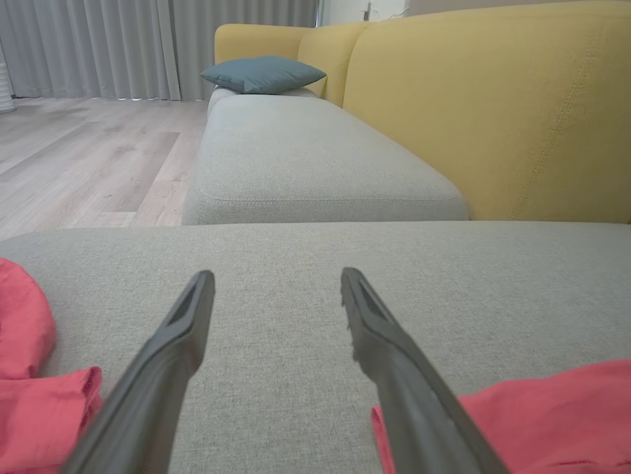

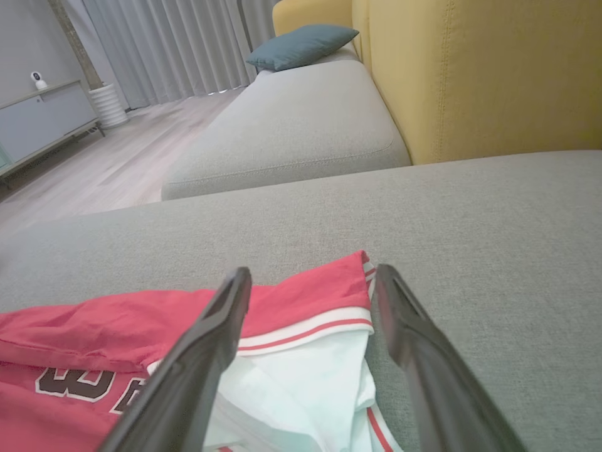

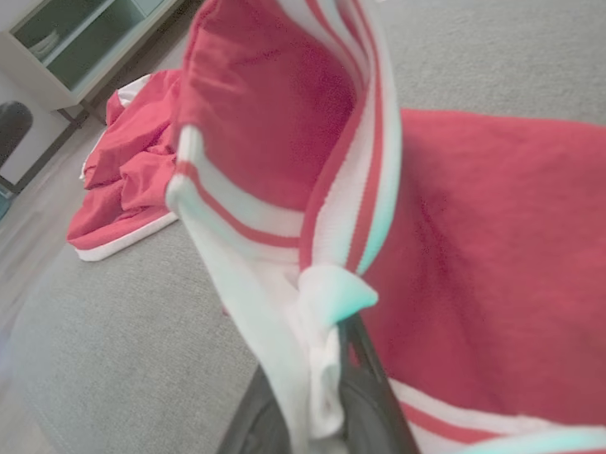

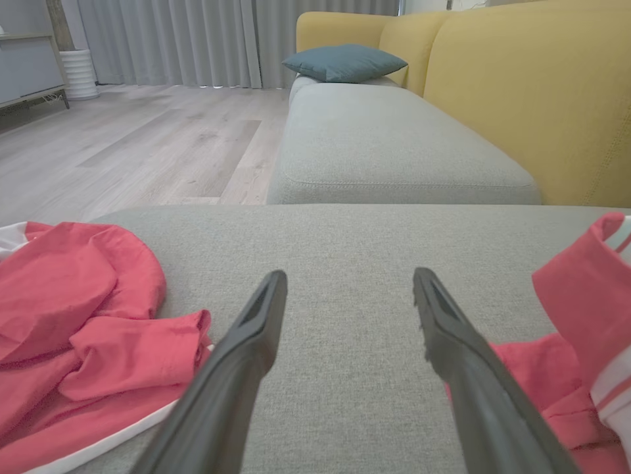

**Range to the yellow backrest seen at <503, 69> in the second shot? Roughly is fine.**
456mm

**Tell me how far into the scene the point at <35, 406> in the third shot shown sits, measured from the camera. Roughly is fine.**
311mm

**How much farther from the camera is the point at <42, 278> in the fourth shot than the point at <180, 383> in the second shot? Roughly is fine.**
206mm

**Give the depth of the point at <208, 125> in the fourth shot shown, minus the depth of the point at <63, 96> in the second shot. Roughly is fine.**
-357mm

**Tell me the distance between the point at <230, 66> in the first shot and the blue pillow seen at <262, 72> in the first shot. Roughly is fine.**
198mm

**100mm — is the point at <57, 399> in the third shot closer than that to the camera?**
no

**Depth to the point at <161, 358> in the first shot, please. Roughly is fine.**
66mm

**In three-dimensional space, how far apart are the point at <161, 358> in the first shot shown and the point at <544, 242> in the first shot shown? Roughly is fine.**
486mm

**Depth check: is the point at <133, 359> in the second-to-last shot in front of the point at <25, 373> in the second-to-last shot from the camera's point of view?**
yes

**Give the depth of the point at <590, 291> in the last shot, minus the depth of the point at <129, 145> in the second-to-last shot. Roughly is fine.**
-268mm

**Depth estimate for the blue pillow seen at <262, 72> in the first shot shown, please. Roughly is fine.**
1539mm

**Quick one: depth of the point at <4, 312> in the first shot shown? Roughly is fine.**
205mm

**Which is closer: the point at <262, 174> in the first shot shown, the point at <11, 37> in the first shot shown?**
the point at <262, 174> in the first shot shown

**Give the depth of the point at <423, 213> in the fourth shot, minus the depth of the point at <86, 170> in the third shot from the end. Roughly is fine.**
-1728mm

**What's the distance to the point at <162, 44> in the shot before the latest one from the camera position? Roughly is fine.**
2496mm

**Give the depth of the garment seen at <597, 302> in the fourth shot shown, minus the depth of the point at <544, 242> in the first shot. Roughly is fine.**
-315mm

